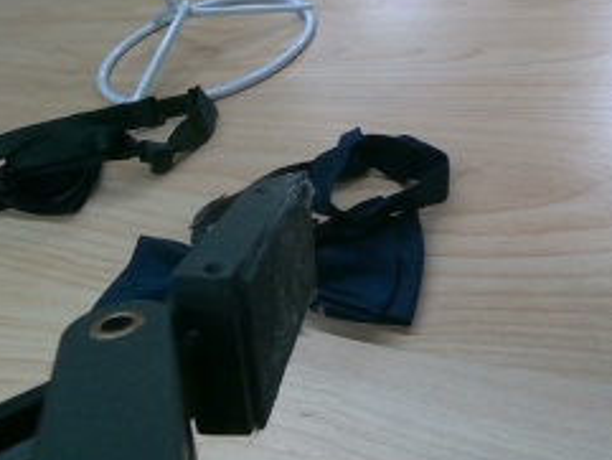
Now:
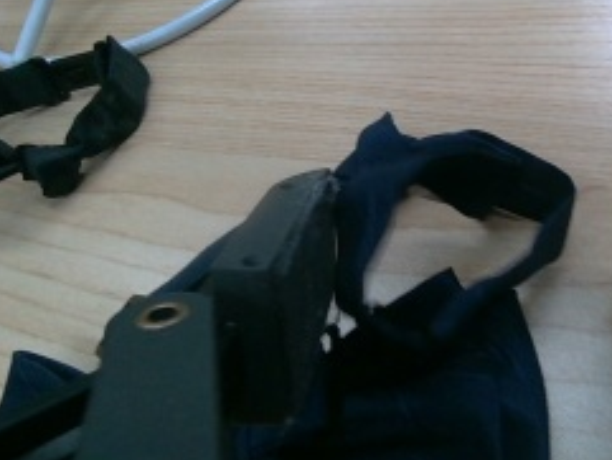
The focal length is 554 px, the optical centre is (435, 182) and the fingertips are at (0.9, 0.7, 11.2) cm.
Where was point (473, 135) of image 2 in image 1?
[403, 137]
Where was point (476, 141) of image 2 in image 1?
[404, 140]
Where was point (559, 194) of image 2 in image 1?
[437, 162]
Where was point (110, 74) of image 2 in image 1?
[197, 107]
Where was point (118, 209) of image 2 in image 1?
[195, 181]
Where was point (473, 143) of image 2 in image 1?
[402, 141]
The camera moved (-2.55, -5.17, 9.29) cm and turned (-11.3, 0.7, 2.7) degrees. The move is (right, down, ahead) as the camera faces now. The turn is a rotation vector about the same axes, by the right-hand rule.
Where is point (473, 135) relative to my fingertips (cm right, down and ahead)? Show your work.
Same point in image 1: (403, 137)
Lens distortion: small
Corrected for the turn = (403, 137) rotated by (11.3, -0.7, -2.7) degrees = (390, 25)
Parallax in y = 25 - 135 = -110 px
Pixels from centre = 25 - 182 = -157 px
Depth = (focal length * move down - pixels from centre * move ahead) / parallax = (554 * (-5.17) - (-157) * 9.29) / (-110) = (-2864.18 - (-1458.53)) / (-110) = -1405.65 / (-110) = 12.8 cm
Right of the camera = (x - centre x) * depth / focal length = (473 - 435) * 12.8 / 554 = 0.9 cm
Down from the camera = (y - centre y) * depth / focal length = (135 - 182) * 12.8 / 554 = -1.1 cm
Offset = (right, down, depth) - fingertips = (0.9, -1.1, 12.8) - (0.9, 0.7, 11.2) = (0.0, -1.8, 1.6) cm
Between the fingers? no
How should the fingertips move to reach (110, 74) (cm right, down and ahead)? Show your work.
Same point in image 1: (197, 107)
Lens distortion: small
Corrected for the turn = (197, 107) rotated by (11.3, -0.7, -2.7) degrees = (172, 3)
Parallax in y = 3 - 74 = -71 px
Pixels from centre = 3 - 182 = -179 px
Depth = (focal length * move down - pixels from centre * move ahead) / parallax = (554 * (-5.17) - (-179) * 9.29) / (-71) = (-2864.18 - (-1662.91)) / (-71) = -1201.27 / (-71) = 16.9 cm
Right of the camera = (x - centre x) * depth / focal length = (110 - 435) * 16.9 / 554 = -9.9 cm
Down from the camera = (y - centre y) * depth / focal length = (74 - 182) * 16.9 / 554 = -3.3 cm
Offset = (right, down, depth) - fingertips = (-9.9, -3.3, 16.9) - (0.9, 0.7, 11.2) = (-10.8, -4.0, 5.7) cm
Between the fingers? no
